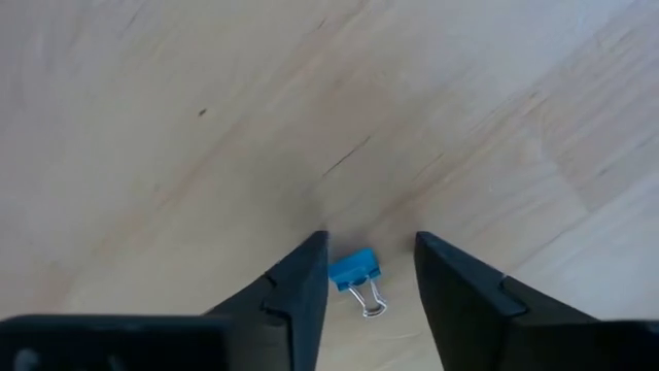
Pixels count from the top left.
how far is the small blue binder clip located at (354,270) off the gripper centerline, left or right? Answer in a sentence. My estimate is 0.4 cm left.
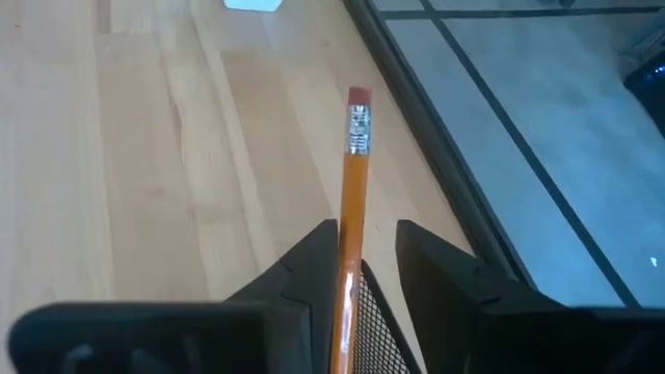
how far is the orange pencil located at (353,197) off the gripper centerline, left or right? Answer in a sentence. My estimate is 0.4 cm left.
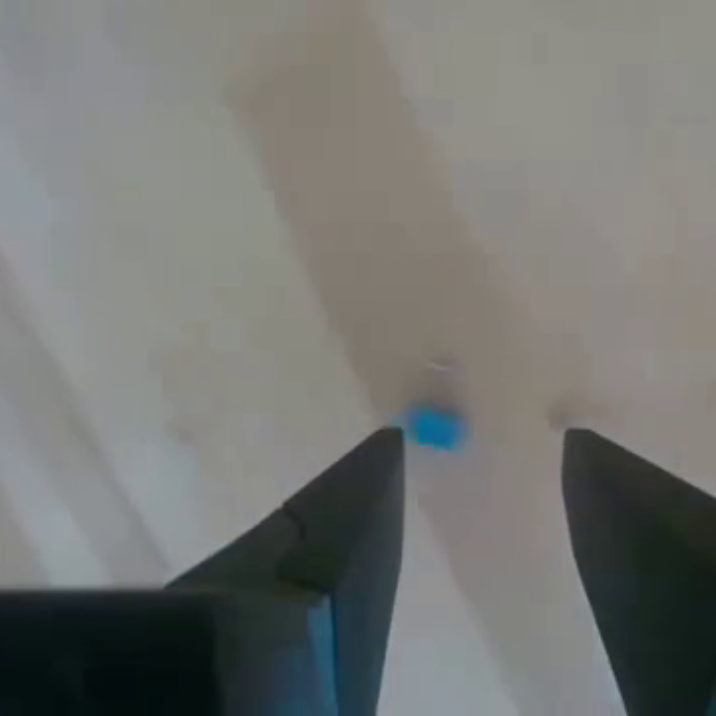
how far is the tiny blue binder clip located at (434,426) off the gripper centerline, left or right? Answer in a sentence. My estimate is 1.0 cm left.
